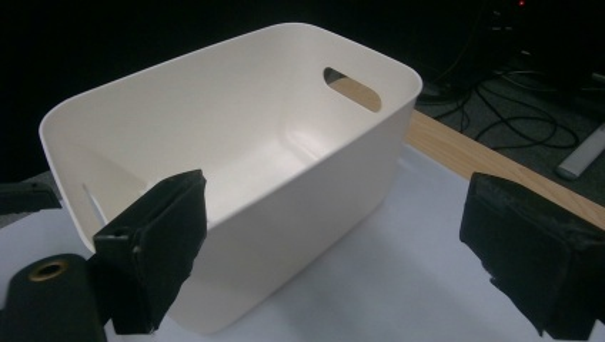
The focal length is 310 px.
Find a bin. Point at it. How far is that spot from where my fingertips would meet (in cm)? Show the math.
Where the fingertips would meet: pixel (326, 188), depth ≈ 11.2 cm
Bin: pixel (286, 193), depth ≈ 18.0 cm
Forward = object depth - fingertip depth = 18.0 - 11.2 = 6.8 cm
Right of the fingertips ≈ -1.8 cm
Down from the fingertips ≈ 0.7 cm
Total distance = √(forward² + right² + down²) = √(6.8² + (-1.8)² + 0.7²) = 7.1 cm
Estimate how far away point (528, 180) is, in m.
0.39
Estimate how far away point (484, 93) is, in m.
1.57
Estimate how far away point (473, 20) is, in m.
1.17
